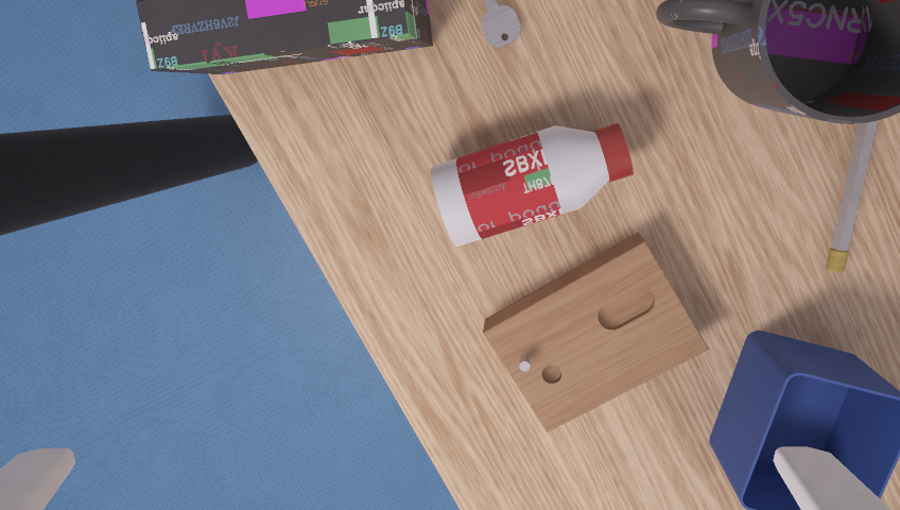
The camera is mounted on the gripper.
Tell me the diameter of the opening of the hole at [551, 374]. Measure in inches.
0.5
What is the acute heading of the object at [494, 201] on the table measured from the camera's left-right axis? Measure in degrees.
19
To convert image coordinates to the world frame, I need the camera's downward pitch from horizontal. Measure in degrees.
75
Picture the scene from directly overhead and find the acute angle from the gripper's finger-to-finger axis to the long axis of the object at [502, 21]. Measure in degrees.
67
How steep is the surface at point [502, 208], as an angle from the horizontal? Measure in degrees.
19
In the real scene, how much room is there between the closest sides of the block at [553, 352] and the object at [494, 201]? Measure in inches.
1.4
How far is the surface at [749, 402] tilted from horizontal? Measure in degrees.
90
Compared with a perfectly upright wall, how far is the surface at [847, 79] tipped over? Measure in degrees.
4
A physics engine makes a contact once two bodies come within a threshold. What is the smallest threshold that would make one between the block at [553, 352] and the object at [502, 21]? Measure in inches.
5.3
